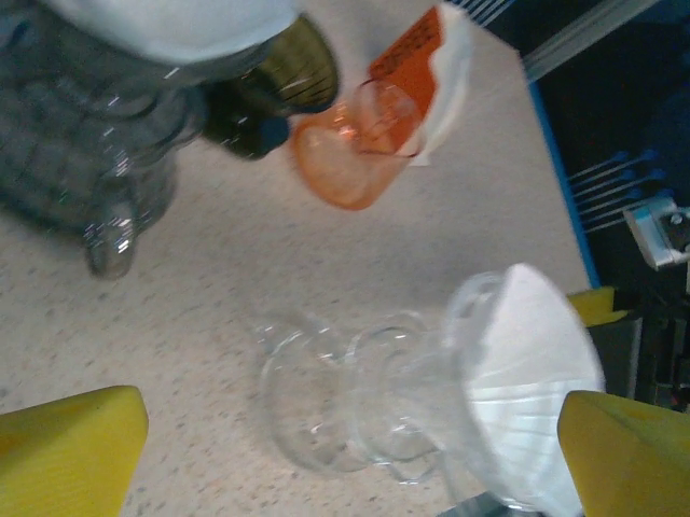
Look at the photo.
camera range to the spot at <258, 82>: 13.7 inches
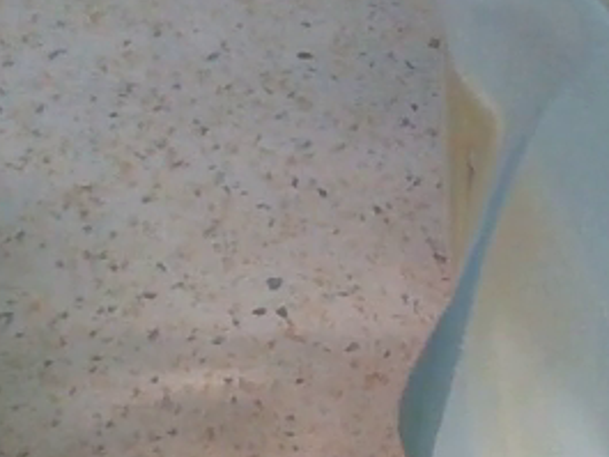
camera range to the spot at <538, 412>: 8.2 inches
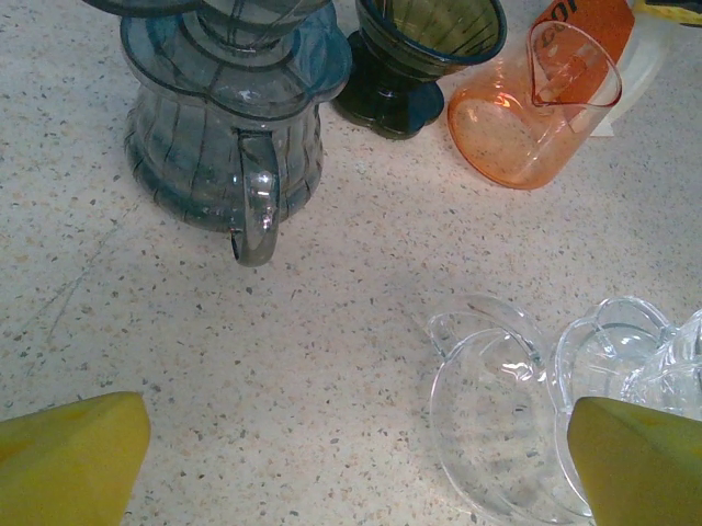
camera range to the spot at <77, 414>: 3.1 inches
